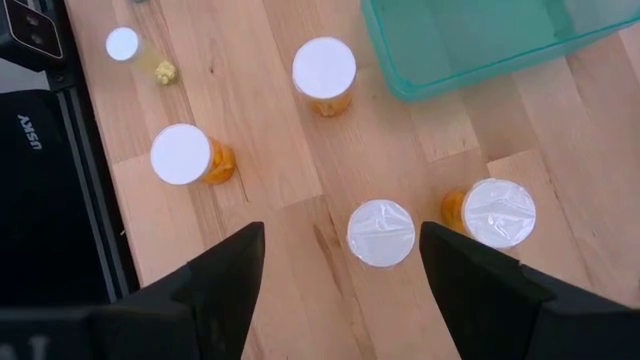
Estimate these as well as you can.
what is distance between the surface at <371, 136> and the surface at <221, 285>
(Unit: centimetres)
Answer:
23.3 cm.
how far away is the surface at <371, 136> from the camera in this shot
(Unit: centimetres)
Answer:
28.3 cm.
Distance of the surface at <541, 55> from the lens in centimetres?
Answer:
23.3 cm.
